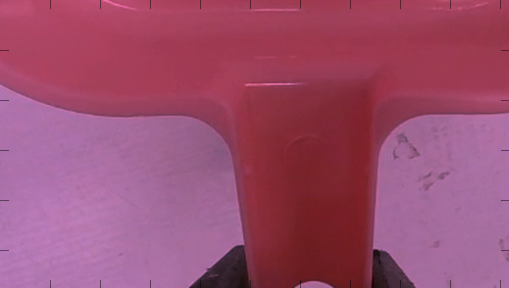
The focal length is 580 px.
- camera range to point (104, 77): 10.8 centimetres
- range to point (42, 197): 24.9 centimetres
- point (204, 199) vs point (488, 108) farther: point (204, 199)
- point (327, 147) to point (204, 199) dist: 16.1 centimetres
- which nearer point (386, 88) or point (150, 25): point (386, 88)
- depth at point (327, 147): 10.1 centimetres
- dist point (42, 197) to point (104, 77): 15.7 centimetres
